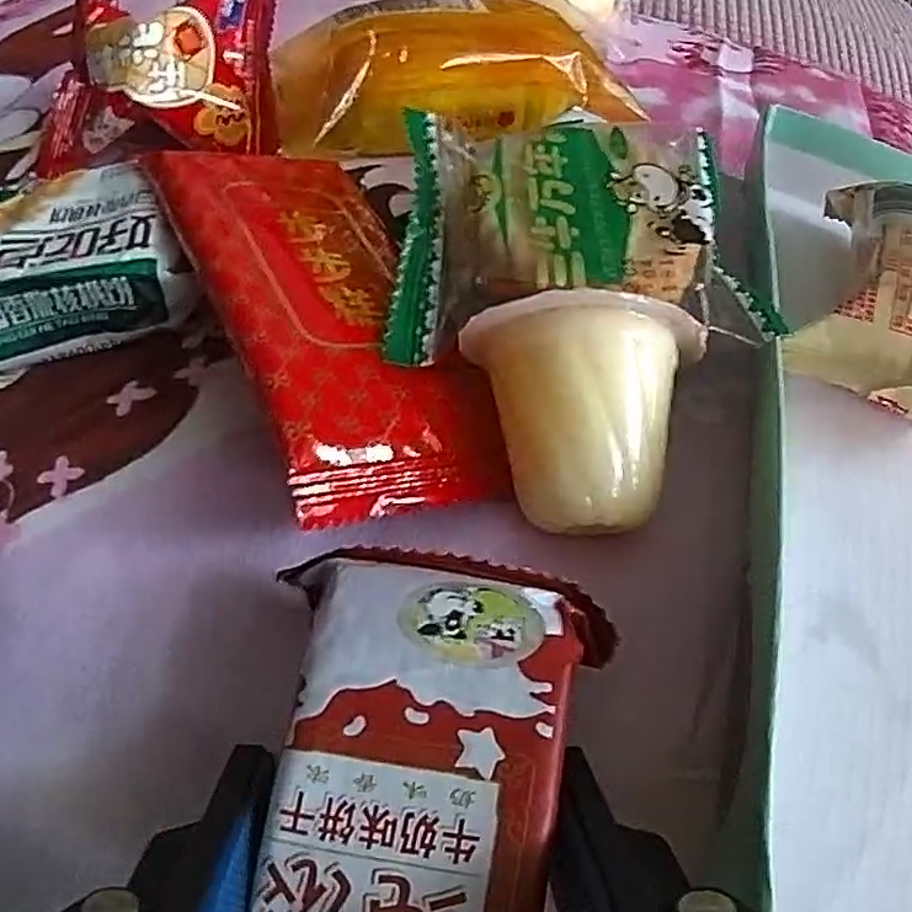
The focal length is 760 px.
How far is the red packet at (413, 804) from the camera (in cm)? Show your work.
True size ≈ 3.8 cm
Edge pixels: (273, 790), (554, 819)
Size in pixels = √((554 - 273)² + (819 - 790)²) = 282 px
Depth = focal length · true size / size in pixels = 760 · 3.8 / 282 = 10.2 cm
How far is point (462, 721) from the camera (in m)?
0.103
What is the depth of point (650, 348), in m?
0.126
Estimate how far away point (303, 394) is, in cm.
13.1
